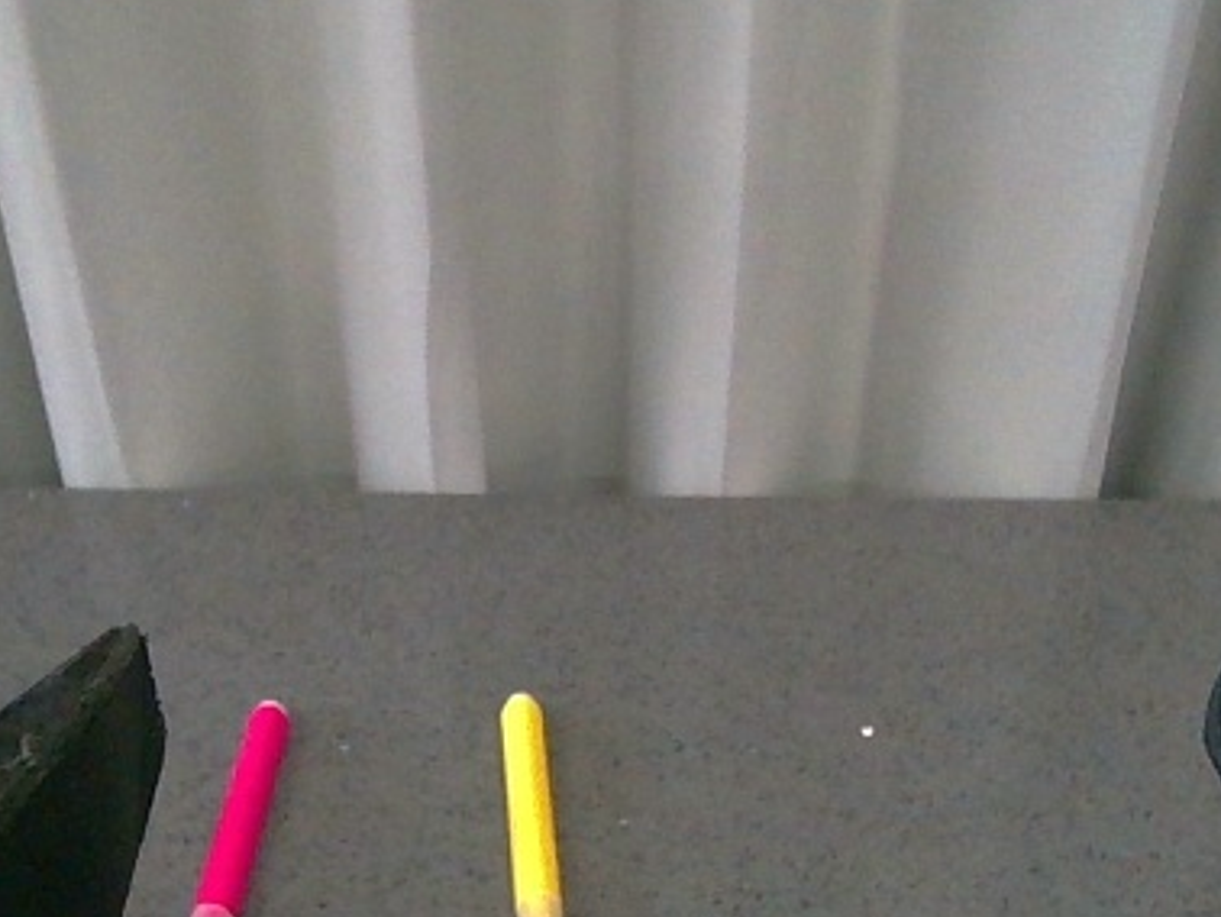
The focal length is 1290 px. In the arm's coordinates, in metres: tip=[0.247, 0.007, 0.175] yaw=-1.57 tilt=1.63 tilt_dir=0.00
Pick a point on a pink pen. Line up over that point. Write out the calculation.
Pink pen: pixel (230, 860)
Going straight down, the gripper lands: below the image
Gap right in the image ≈ -0.128 m
Gap up in the image ≈ 0.236 m
Image right, in the arm's axes = (cos(yaw), sin(yaw)) = (cos(-1.57), sin(-1.57)) = (0.001, -1.000)
Image up, in the arm's axes = (-sin(yaw), cos(yaw)) = (1.000, 0.001)
Move = gap right × image right + gap up × image up = -0.128 × (0.001, -1.000) + 0.236 × (1.000, 0.001) = (0.236, 0.128) m
Target = tip + move = (0.247, 0.007) + (0.236, 0.128) = (0.483, 0.135) m
Distance to move = √(0.236² + 0.128²) = 0.268 m
Lined up before the move (within 0.02 m)? 0.268 ≥ 0.02, so no
